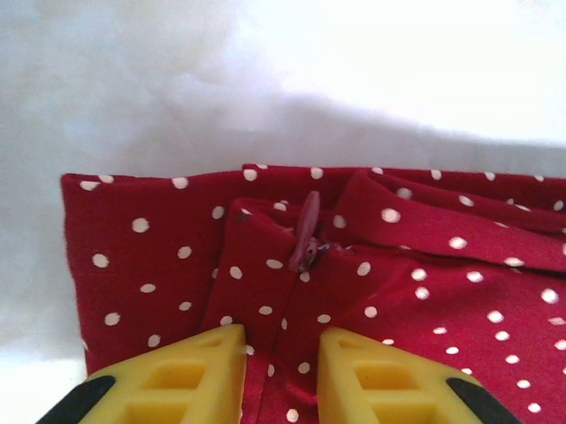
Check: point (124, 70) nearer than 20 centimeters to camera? yes
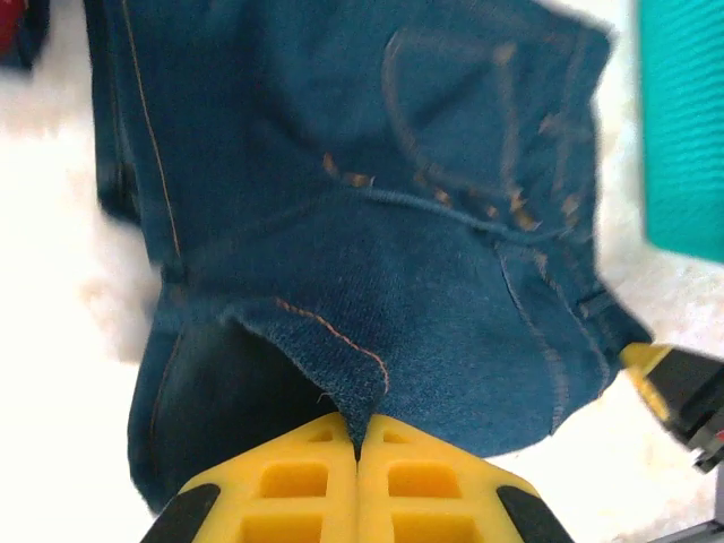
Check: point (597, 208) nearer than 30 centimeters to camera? no
